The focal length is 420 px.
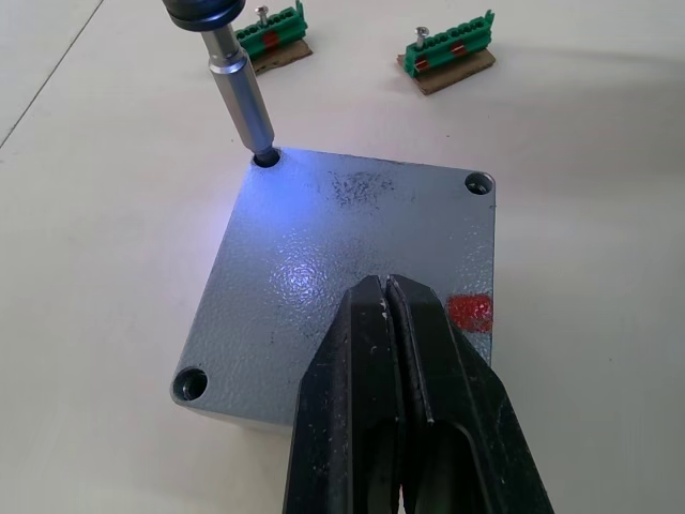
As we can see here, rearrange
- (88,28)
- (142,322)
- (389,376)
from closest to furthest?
(389,376)
(142,322)
(88,28)

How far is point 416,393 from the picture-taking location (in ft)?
0.206

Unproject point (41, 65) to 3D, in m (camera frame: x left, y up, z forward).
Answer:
(0.164, 0.103, 0.226)

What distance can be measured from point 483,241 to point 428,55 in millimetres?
126

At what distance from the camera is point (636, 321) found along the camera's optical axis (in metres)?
0.152

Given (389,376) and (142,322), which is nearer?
(389,376)

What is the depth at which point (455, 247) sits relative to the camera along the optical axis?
0.360ft

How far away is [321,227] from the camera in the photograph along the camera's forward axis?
113 mm

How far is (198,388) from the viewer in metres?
0.099

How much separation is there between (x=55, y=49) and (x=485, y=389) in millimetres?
281

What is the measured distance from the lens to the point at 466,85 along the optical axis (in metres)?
0.208

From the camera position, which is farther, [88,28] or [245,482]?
[88,28]

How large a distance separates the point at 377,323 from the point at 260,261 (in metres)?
0.044

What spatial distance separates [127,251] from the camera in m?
0.173

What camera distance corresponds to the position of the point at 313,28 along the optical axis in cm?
23.0

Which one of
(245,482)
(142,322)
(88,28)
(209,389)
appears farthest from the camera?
(88,28)

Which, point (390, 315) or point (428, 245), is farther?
point (428, 245)

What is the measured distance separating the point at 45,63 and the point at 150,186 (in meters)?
0.113

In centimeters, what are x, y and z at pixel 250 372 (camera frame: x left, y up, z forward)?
(2.1, -2.7, 9.6)

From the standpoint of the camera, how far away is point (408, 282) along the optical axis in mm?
93

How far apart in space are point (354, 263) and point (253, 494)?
84 mm

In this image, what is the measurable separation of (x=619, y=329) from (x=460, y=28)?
15.2 centimetres

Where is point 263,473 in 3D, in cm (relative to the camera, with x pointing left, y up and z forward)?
(2.5, -7.1, 13.5)
